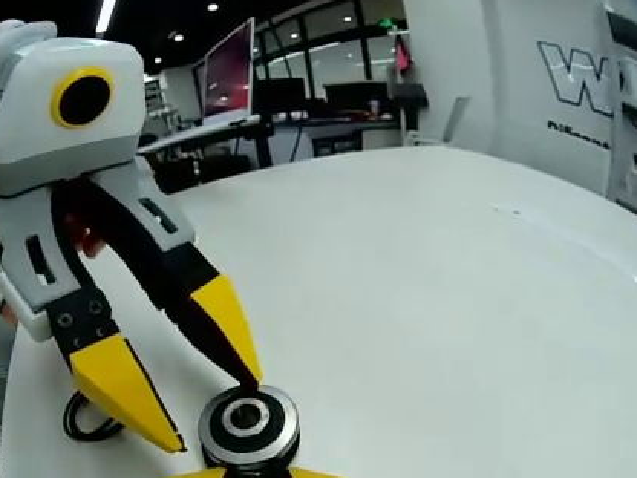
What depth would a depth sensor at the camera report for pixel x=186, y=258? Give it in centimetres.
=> The camera is 13.0cm from pixel x=186, y=258.
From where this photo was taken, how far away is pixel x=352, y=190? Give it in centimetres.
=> About 46.6cm.
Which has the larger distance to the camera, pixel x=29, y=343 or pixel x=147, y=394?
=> Pixel x=29, y=343 is the more distant one.
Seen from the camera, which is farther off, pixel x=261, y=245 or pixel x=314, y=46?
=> Pixel x=314, y=46 is farther.
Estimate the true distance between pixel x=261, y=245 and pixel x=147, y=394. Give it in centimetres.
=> About 22.3cm apart.
